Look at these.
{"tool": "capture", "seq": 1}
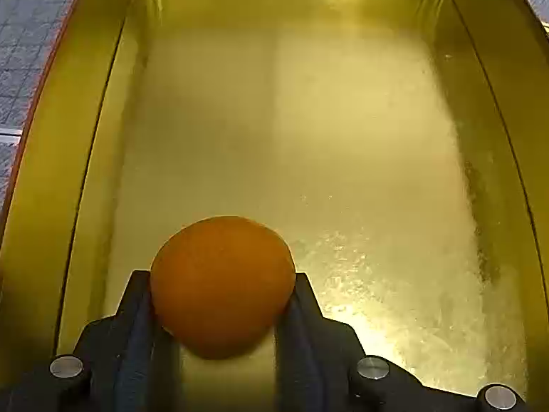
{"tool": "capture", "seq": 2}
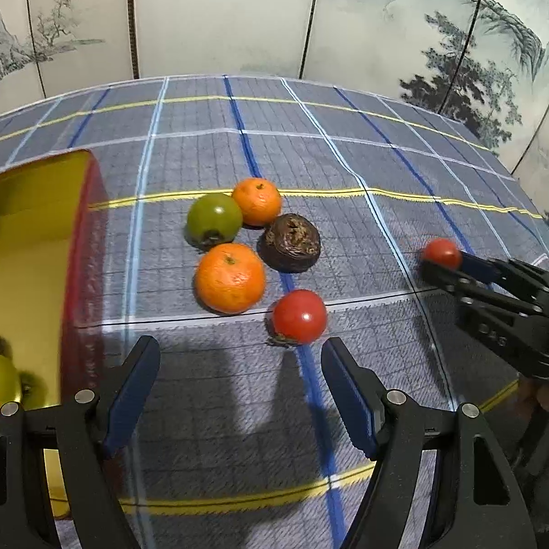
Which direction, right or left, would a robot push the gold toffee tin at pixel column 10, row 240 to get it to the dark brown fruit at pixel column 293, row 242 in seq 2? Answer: right
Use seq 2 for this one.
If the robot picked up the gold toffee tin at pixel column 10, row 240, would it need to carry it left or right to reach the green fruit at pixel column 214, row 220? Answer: right
